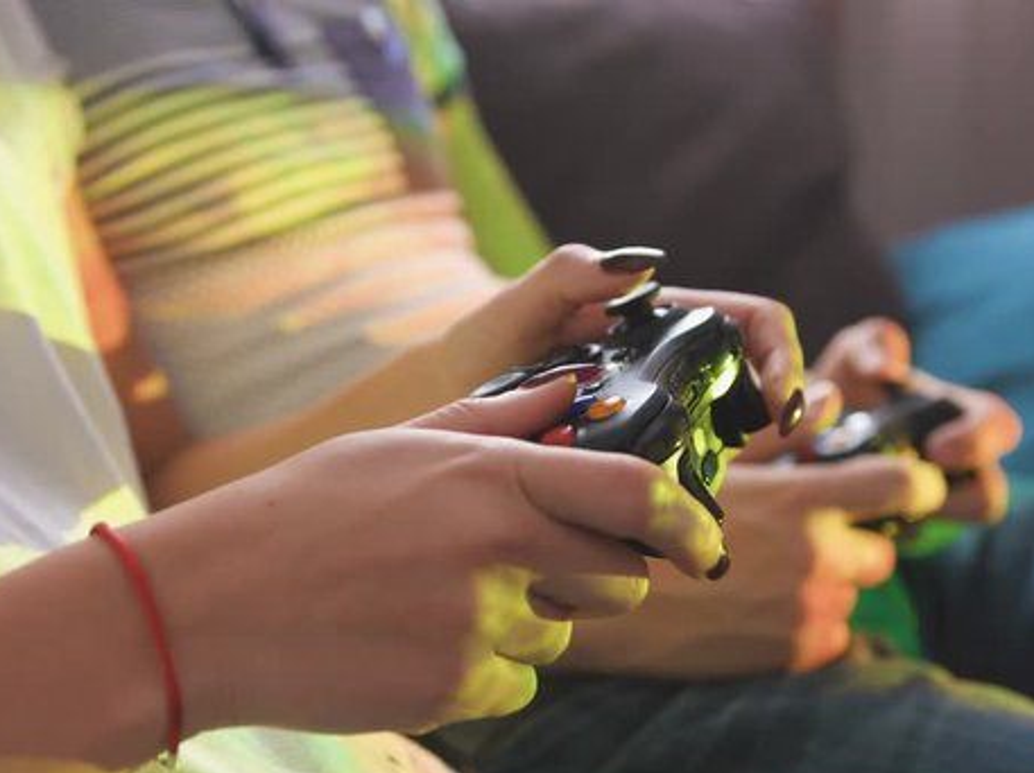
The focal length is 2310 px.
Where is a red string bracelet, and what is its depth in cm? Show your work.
Pixel: (154, 631)
Opposite edges: (105, 523), (177, 756)
Apparent size = √((177 - 105)² + (756 - 523)²) = 244 px
Actual size ≈ 6.0 cm
Distance from the camera = focal length · actual size / apparent size = 2310 · 6.0 / 244 = 56.8 cm
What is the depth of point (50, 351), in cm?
76.4
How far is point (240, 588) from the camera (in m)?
0.569
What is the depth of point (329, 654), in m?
0.573
